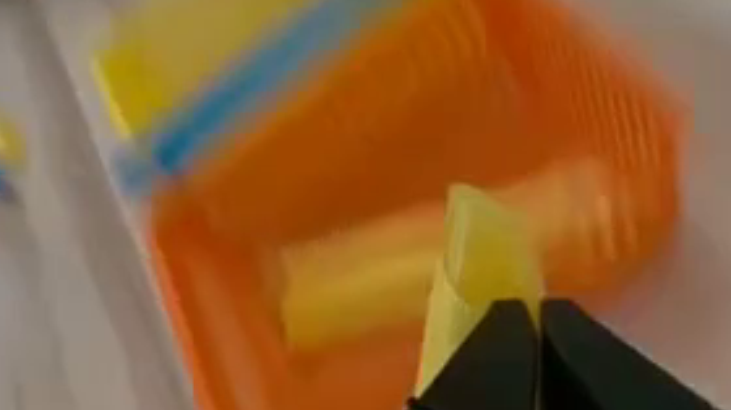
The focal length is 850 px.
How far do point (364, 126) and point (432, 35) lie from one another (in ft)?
0.130

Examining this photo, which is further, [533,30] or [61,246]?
[61,246]

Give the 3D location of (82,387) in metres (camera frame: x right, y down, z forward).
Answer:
(-0.112, 0.073, 0.349)

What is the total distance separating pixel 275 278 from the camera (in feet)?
1.010

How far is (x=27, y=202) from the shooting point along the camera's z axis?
442mm

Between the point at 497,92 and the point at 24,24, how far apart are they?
0.369 metres

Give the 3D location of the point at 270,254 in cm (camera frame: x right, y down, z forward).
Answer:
(-3.4, 1.8, 31.2)

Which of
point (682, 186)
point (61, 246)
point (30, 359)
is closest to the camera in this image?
point (682, 186)

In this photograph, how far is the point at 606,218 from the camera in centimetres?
23.4

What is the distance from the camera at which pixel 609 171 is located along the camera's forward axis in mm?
250

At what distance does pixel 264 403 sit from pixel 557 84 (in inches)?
5.57

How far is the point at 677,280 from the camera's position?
9.67 inches

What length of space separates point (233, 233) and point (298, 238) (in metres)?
0.024

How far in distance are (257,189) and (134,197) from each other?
4.3cm

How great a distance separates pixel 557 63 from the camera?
274 millimetres

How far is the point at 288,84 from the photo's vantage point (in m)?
0.291

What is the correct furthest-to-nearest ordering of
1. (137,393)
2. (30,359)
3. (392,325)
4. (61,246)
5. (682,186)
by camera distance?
(61,246)
(30,359)
(137,393)
(392,325)
(682,186)

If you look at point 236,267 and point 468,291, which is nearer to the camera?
point 468,291

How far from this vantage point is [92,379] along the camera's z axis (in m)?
0.350

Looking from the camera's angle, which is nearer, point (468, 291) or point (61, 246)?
point (468, 291)

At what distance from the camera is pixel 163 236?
288mm

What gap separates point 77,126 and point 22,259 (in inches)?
3.14

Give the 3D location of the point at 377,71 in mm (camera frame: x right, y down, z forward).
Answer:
(5, -46, 289)
